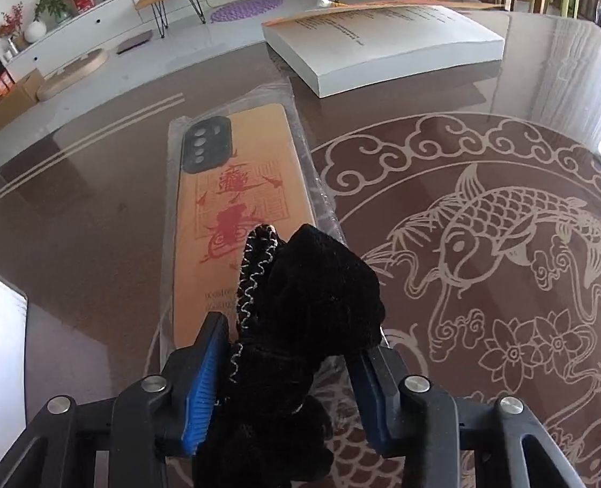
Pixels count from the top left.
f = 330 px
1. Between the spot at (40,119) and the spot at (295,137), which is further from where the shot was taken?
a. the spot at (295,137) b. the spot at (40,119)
b
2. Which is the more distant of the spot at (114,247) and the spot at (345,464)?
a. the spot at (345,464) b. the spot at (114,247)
b
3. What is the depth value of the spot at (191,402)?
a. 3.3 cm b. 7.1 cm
b
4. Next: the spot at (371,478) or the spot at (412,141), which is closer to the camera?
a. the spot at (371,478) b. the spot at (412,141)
a
